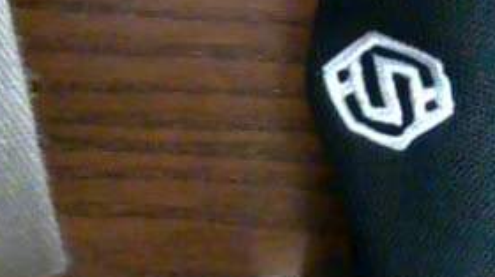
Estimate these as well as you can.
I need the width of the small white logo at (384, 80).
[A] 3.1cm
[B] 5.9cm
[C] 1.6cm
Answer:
C
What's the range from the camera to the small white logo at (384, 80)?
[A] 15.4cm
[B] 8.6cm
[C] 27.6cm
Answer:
B
